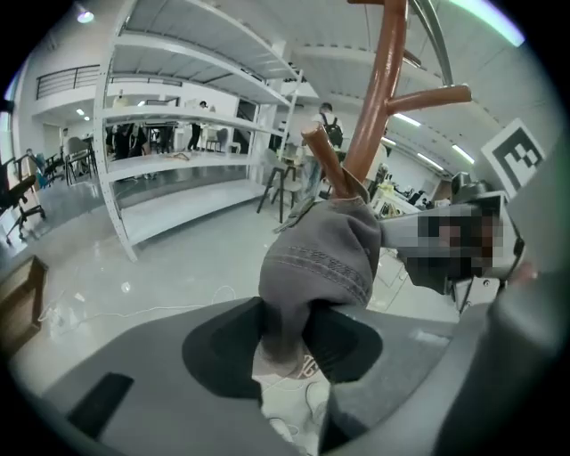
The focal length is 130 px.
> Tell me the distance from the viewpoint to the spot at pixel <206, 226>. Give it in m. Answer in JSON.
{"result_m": 1.227}
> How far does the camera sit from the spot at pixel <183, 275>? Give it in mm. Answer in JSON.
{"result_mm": 744}
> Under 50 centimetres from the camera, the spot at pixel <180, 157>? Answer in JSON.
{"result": false}
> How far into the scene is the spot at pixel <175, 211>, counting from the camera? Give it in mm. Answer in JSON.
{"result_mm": 1030}
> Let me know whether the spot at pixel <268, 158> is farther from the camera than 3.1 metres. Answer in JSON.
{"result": false}
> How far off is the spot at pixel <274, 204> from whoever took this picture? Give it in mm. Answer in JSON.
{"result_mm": 2115}
